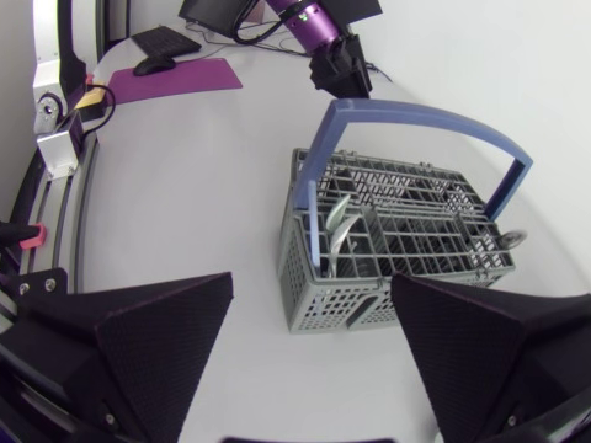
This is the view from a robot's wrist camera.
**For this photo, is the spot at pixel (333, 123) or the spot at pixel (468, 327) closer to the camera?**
spot at pixel (468, 327)

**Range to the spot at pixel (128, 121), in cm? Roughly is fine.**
46

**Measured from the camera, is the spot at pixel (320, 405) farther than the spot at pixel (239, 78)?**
No

